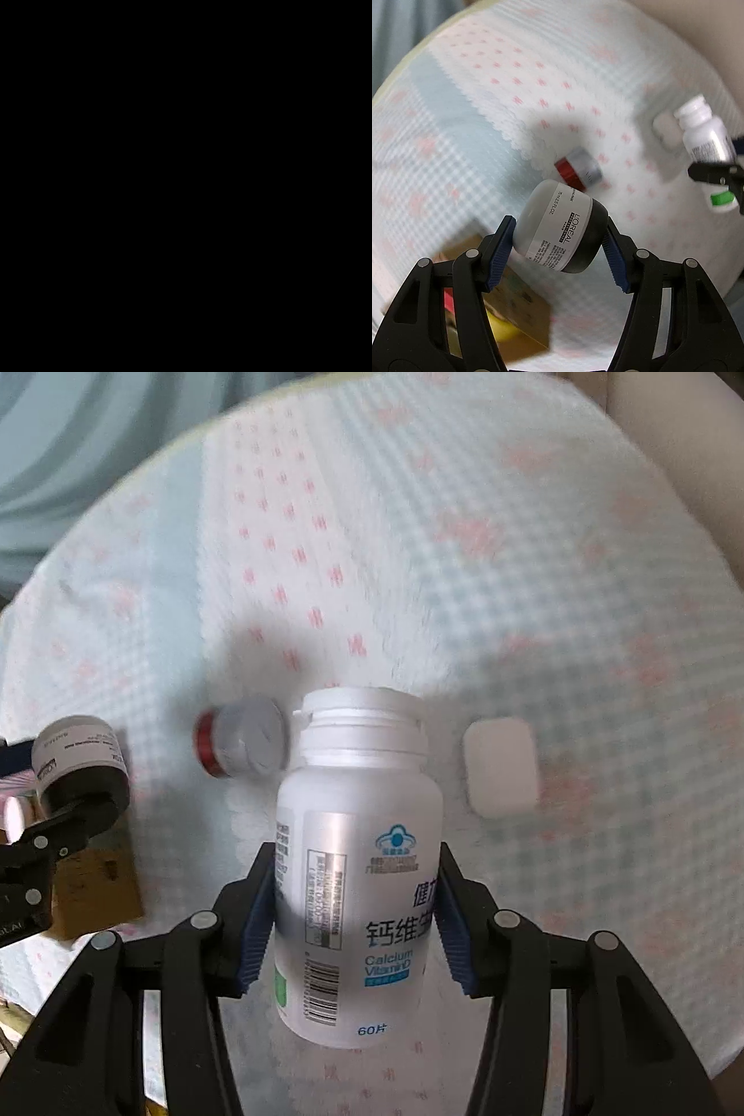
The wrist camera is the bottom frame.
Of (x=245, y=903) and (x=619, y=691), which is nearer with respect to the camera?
(x=245, y=903)

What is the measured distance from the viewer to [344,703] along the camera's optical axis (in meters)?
0.088

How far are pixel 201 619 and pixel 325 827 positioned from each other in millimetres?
268

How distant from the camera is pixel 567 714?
7.74 inches

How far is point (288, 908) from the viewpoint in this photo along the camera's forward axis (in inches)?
3.26

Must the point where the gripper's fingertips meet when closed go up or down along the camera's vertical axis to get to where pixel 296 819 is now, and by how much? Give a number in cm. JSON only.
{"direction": "up", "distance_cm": 2.4}

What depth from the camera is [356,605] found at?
0.238 metres

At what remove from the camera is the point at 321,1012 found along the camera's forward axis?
0.075 m

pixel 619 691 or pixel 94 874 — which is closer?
pixel 619 691

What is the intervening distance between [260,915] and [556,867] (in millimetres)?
182

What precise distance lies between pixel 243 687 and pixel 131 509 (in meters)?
0.396

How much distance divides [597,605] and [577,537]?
0.064 meters

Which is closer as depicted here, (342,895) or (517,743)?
(342,895)

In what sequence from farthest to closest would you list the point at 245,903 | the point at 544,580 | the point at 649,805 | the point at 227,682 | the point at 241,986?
the point at 227,682, the point at 544,580, the point at 649,805, the point at 245,903, the point at 241,986

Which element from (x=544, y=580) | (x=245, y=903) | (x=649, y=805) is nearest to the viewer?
(x=245, y=903)

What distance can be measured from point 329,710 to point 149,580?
352 millimetres

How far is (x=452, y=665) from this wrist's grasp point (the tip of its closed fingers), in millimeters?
142

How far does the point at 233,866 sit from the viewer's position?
238mm

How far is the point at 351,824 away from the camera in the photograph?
8.0 cm

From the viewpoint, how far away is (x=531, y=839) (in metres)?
0.193

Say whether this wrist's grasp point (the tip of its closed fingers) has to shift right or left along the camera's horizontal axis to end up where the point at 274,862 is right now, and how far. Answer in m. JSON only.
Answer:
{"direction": "left", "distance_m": 0.023}

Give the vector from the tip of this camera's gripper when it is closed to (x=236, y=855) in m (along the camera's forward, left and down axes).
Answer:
(0.111, 0.094, 0.040)

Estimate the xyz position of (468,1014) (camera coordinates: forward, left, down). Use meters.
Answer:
(0.183, -0.071, 0.185)

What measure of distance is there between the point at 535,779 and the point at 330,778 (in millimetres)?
157

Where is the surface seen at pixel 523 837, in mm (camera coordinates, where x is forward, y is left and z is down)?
(195, -93, 55)

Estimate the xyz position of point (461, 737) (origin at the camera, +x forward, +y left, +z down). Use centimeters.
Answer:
(21.1, -5.5, -0.4)

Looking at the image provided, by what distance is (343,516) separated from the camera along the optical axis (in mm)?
249
